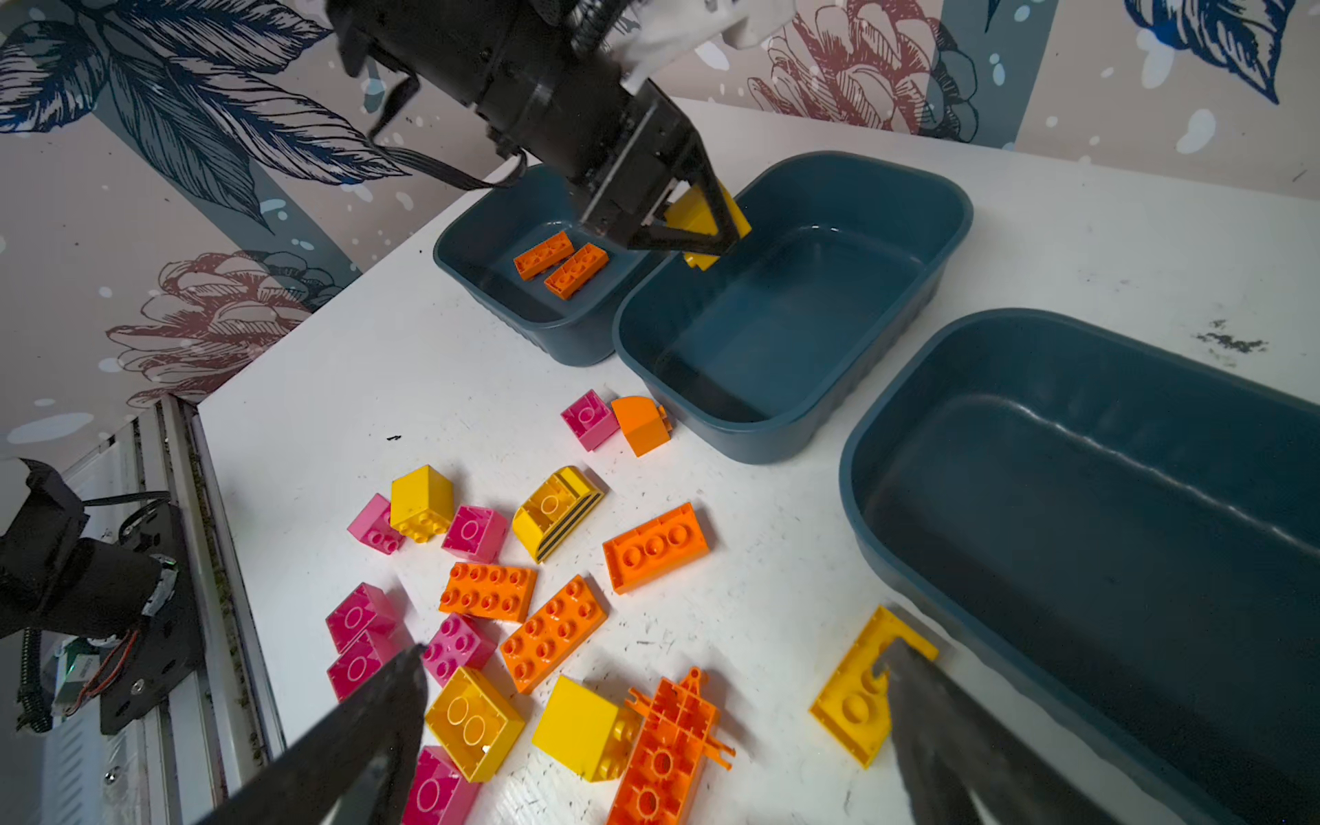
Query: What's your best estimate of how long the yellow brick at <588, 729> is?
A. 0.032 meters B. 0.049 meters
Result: B.
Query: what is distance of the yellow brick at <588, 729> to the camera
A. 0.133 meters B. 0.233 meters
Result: B.
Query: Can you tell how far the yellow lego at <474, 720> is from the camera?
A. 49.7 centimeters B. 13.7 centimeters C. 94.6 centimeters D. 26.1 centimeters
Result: D.
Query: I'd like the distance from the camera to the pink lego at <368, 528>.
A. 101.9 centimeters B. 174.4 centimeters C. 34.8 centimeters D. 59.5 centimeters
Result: C.
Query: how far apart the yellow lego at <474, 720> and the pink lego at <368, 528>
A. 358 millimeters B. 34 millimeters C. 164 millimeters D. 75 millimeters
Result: C.
